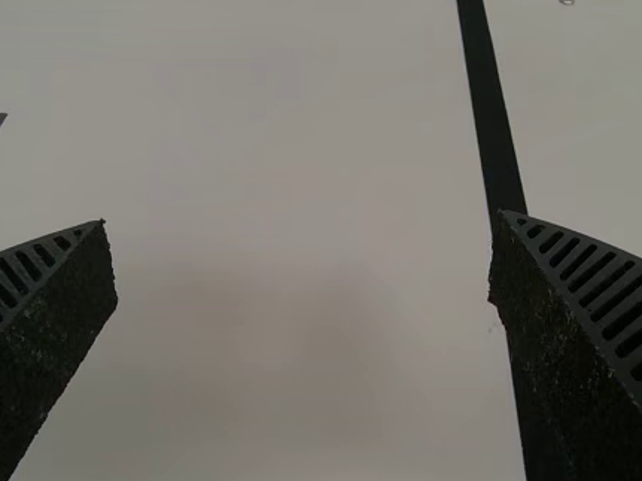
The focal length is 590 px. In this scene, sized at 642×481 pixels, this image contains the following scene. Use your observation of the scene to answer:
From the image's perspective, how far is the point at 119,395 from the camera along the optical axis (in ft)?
0.98

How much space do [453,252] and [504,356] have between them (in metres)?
0.07

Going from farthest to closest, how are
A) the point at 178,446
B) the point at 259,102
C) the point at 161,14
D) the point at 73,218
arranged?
the point at 161,14
the point at 259,102
the point at 73,218
the point at 178,446

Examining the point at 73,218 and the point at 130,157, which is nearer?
the point at 73,218

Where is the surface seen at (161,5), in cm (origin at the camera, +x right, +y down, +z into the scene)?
(-14.2, -21.1, 52.4)

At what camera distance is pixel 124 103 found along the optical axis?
0.44 metres

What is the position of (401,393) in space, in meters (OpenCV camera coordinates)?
(0.041, 0.078, 0.295)

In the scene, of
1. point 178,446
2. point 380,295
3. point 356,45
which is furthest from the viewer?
point 356,45

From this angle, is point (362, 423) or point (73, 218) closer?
point (362, 423)

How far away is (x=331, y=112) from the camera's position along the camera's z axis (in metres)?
0.43

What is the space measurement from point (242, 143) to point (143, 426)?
7.99 inches

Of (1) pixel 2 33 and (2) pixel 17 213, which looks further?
(1) pixel 2 33

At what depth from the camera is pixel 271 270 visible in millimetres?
345

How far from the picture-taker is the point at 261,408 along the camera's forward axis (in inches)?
11.52

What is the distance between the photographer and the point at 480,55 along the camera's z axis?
0.47m

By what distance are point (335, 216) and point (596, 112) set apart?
217 mm

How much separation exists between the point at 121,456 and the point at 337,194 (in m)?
0.20

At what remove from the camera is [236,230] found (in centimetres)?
36.4

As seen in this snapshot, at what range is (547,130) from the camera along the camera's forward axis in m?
0.41

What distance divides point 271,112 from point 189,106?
6.2cm

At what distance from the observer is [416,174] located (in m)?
0.39

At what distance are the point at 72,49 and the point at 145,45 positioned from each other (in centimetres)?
6.0

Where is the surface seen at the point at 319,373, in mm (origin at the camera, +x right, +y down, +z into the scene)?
(-1, 69, 304)
